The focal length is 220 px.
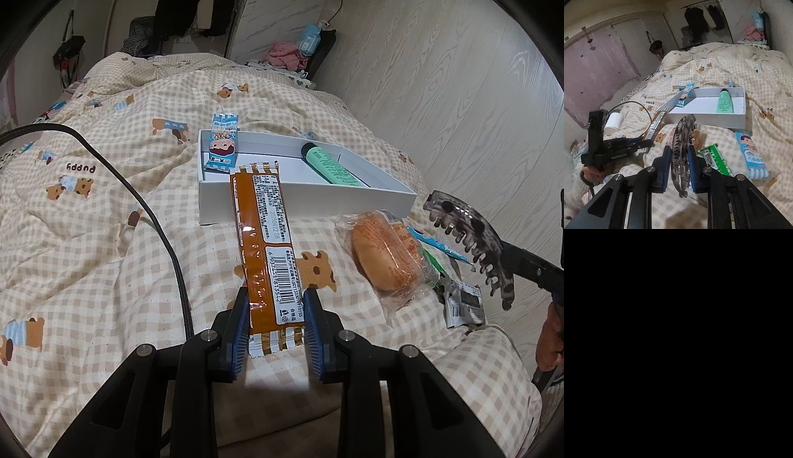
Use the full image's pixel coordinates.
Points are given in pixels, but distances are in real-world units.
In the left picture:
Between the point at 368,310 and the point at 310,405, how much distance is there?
0.085 metres

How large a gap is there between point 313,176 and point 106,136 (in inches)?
14.33

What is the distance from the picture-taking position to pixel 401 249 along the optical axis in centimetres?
14.8

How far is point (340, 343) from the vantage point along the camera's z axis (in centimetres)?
7.2

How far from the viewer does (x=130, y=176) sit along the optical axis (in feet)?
0.803

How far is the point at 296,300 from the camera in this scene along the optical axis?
115mm

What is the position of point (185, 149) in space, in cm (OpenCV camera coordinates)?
(-15.2, -15.0, 31.4)

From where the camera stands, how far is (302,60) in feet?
3.757

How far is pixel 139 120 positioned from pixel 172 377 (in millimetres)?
395

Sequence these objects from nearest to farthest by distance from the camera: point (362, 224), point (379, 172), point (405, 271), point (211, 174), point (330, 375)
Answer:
point (330, 375) < point (405, 271) < point (362, 224) < point (211, 174) < point (379, 172)

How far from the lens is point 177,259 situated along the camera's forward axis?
14.0 centimetres

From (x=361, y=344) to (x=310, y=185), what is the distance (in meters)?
0.136

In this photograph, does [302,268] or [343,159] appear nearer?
[302,268]

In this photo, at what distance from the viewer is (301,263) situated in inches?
5.58

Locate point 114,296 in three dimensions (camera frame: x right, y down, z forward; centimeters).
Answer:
(-13.0, 4.5, 13.4)

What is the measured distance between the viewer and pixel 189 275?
128 millimetres

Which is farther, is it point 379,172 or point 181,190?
point 379,172
